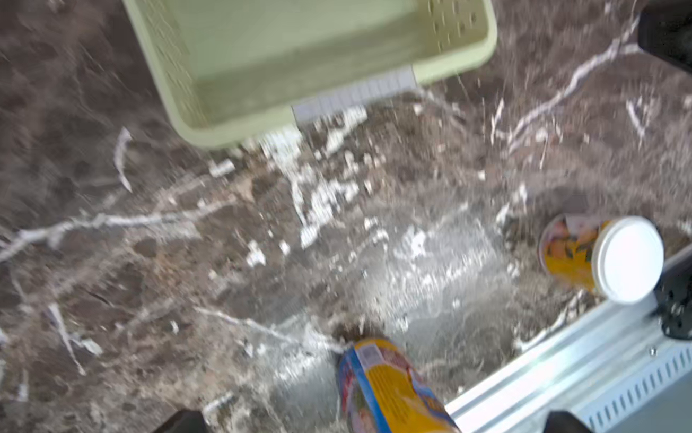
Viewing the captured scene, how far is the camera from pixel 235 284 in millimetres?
298

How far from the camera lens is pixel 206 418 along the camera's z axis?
30.0 centimetres

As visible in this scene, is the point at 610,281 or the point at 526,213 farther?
the point at 526,213

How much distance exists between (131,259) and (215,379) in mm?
111

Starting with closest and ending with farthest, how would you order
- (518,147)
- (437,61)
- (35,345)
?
(437,61)
(35,345)
(518,147)

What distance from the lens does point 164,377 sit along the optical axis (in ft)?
0.96

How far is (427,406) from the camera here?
215 millimetres

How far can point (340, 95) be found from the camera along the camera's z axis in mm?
217

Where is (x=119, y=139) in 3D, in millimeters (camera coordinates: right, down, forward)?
(-165, -53, 279)

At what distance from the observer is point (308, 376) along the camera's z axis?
312 millimetres

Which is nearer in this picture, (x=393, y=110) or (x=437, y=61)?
(x=437, y=61)

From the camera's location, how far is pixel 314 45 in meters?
0.29

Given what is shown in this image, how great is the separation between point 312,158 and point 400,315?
153 mm

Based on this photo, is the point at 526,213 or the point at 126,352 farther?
the point at 526,213

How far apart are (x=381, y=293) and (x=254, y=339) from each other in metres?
0.11

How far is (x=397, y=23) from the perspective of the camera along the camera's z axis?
0.996ft

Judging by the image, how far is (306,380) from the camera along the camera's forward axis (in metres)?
0.31

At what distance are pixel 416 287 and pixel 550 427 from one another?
0.759ft

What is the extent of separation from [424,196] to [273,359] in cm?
18.7

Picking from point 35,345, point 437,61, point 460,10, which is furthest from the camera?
point 35,345

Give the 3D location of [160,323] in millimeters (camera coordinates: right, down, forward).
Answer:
(-144, 79, 291)

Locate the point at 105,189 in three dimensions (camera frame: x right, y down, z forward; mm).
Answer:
(-176, -18, 280)

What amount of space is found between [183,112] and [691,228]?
1.680 ft
